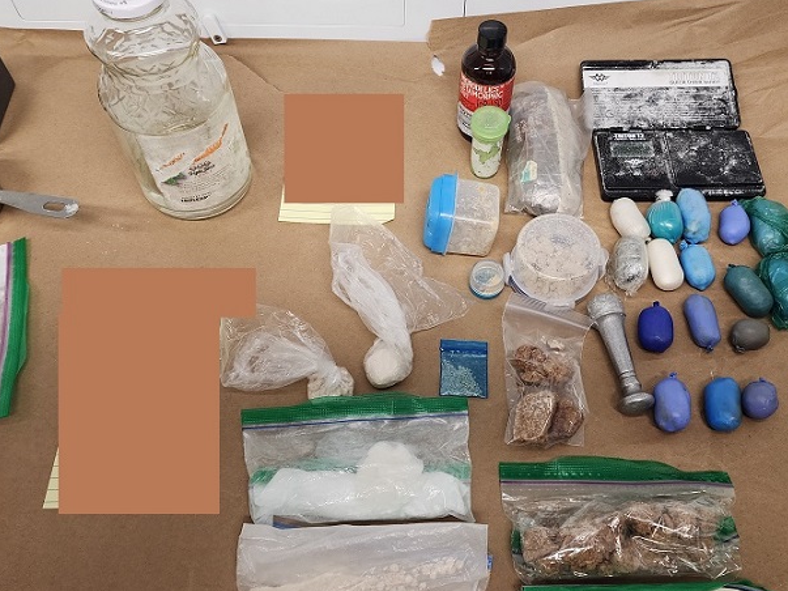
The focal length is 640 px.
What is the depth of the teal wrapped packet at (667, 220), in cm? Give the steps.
Edges: (657, 191), (674, 244)
Physical size ≈ 4.9 cm
Size in pixels = √((674 − 657)² + (244 − 191)²) = 56 px
Distance = focal length × physical size / size in pixels = 640 × 4.9 / 56 = 56.0 cm
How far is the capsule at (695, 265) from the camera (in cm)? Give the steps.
Edges: (684, 239), (700, 290)
Physical size ≈ 4.4 cm
Size in pixels = √((700 − 684)² + (290 − 239)²) = 53 px
Distance = focal length × physical size / size in pixels = 640 × 4.4 / 53 = 53.1 cm
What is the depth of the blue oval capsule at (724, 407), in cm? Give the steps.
Edges: (722, 377), (722, 432)
Physical size ≈ 4.1 cm
Size in pixels = 432 − 377 = 55 px
Distance = focal length × physical size / size in pixels = 640 × 4.1 / 55 = 47.7 cm
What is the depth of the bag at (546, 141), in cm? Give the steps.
Edges: (544, 84), (534, 216)
Physical size ≈ 12.7 cm
Size in pixels = √((544 − 534)² + (216 − 84)²) = 132 px
Distance = focal length × physical size / size in pixels = 640 × 12.7 / 132 = 61.6 cm
